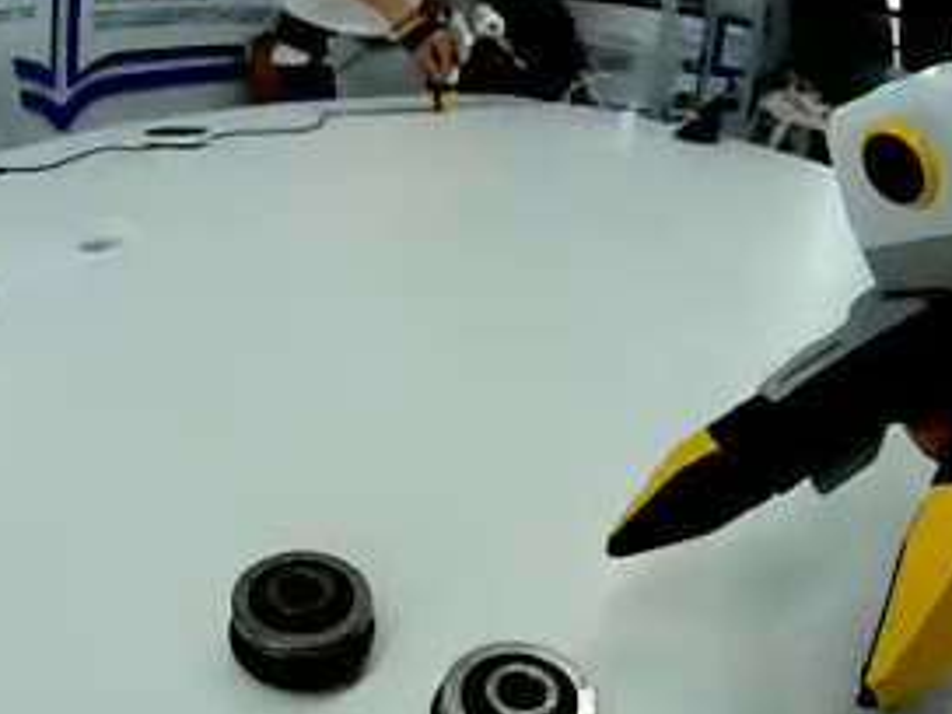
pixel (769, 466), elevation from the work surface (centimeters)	6
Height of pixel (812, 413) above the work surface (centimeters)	8
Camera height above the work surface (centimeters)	17
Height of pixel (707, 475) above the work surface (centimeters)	5
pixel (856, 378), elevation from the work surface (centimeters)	9
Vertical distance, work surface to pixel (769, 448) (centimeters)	6
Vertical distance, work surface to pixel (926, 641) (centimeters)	9
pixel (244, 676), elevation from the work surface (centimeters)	0
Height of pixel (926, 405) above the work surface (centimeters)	9
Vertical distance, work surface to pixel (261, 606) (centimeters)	2
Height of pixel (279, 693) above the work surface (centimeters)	0
